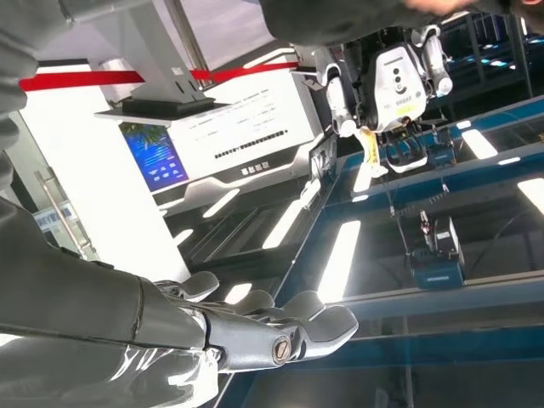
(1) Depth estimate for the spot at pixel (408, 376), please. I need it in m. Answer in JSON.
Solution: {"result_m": 1.98}
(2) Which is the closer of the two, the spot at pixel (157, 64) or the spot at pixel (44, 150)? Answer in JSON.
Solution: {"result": "spot at pixel (157, 64)"}
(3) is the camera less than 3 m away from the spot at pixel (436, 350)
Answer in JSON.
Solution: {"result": true}
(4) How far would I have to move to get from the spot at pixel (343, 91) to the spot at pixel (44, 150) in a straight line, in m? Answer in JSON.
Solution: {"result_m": 2.04}
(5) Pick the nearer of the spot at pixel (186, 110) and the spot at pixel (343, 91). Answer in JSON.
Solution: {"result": "spot at pixel (186, 110)"}
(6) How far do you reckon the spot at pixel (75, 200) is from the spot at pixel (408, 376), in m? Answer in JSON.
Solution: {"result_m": 2.44}
